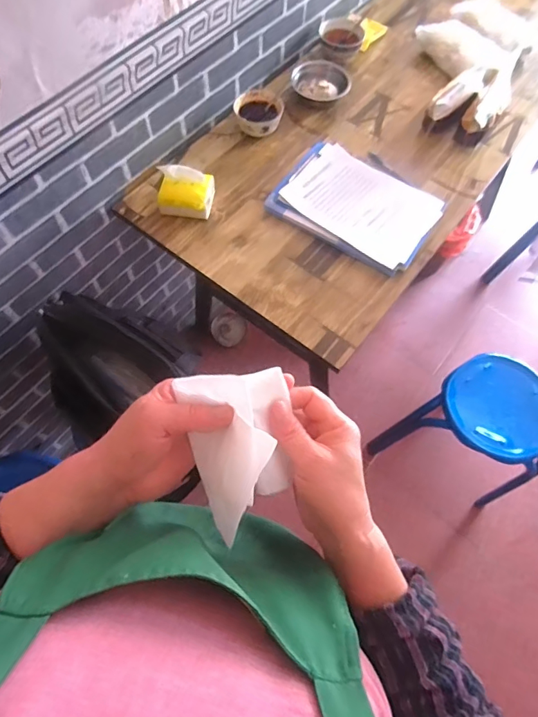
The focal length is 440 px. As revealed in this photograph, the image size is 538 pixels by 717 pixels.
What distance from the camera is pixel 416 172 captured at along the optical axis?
3.320 feet

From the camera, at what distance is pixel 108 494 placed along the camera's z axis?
1.073 ft

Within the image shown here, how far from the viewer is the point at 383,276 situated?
2.949 ft

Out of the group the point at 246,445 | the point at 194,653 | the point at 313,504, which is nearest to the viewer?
the point at 194,653

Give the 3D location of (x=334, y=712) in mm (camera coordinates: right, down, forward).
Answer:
(34, 182, 228)

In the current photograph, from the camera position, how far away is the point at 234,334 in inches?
64.75

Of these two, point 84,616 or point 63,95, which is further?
point 63,95

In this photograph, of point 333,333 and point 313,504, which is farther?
point 333,333

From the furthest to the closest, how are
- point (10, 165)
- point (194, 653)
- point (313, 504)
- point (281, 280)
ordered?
point (281, 280)
point (10, 165)
point (313, 504)
point (194, 653)

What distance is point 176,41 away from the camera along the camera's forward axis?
84.1 cm

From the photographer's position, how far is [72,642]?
225 mm

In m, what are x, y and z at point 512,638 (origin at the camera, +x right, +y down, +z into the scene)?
(0.691, 0.795, 1.257)

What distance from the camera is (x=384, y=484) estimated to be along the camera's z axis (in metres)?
1.512

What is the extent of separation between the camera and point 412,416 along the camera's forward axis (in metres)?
1.216

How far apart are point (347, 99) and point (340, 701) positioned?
120.1 cm

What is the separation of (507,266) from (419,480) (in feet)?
2.785

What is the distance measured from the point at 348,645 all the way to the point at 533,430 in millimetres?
988

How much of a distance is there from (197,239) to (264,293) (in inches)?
7.66

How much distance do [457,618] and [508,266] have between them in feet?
3.907

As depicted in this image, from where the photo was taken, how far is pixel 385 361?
1.605m

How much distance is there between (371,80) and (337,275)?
614 millimetres

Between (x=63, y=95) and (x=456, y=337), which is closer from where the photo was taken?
(x=63, y=95)

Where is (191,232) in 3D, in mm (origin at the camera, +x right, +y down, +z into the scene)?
(-164, -267, 940)
